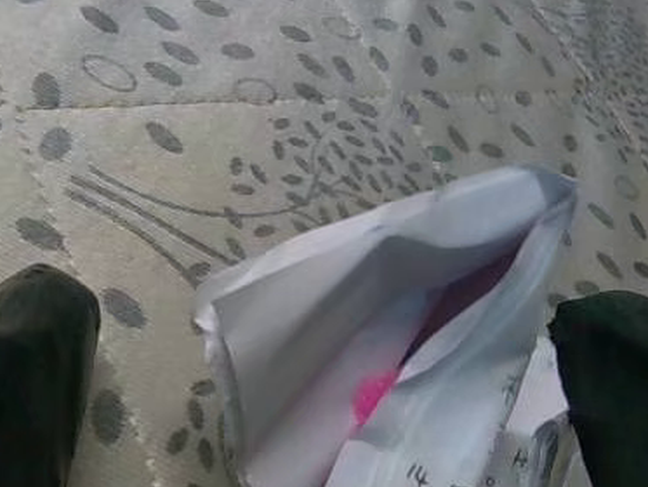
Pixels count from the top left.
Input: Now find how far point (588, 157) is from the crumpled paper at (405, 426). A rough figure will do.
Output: ~153 mm
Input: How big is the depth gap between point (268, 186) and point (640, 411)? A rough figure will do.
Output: ~71 mm
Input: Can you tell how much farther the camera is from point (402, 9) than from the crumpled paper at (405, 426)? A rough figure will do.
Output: ~114 mm
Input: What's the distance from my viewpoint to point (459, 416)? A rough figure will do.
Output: ~104 mm
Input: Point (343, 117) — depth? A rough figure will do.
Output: ~177 mm
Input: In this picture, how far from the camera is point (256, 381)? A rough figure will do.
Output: ~97 mm
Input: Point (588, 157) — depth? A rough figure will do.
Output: ~230 mm
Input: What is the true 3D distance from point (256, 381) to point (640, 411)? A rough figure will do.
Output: ~47 mm
